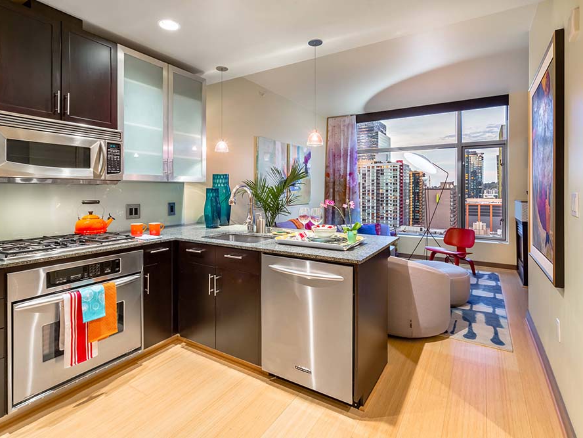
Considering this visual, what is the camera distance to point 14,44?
77.9 inches

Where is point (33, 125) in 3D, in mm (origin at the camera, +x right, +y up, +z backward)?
(-1619, 586, -2056)

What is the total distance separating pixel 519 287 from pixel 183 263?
4.22 meters

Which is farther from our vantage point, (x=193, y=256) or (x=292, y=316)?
(x=193, y=256)

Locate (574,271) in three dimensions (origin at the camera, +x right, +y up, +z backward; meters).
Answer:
(1.37, -0.26, -1.70)

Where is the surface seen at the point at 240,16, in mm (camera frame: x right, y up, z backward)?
(-367, 1445, -2409)

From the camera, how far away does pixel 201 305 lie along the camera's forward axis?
2.53 m

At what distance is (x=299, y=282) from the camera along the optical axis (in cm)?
203

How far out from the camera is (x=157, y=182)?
3.22m

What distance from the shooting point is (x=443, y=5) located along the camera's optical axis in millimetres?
2346

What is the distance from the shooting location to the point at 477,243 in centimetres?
570

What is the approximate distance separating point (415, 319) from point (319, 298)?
1270 mm

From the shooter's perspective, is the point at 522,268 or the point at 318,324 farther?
the point at 522,268

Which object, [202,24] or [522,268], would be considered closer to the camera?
[202,24]

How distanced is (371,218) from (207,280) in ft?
16.2

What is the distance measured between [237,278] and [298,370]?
707 millimetres

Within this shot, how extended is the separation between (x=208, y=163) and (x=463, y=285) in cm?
311

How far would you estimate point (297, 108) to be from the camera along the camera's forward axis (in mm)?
5856

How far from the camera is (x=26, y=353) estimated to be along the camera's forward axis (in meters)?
1.79

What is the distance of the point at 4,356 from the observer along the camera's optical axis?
170cm

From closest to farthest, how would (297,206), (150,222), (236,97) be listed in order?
1. (150,222)
2. (236,97)
3. (297,206)

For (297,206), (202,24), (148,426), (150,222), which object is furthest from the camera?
(297,206)

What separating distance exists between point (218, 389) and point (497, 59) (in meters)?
4.86
